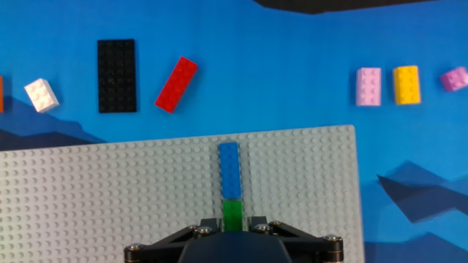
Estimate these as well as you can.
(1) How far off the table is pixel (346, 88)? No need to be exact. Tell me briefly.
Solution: It's 0 mm up.
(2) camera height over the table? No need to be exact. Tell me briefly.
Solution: The camera is at 293 mm.
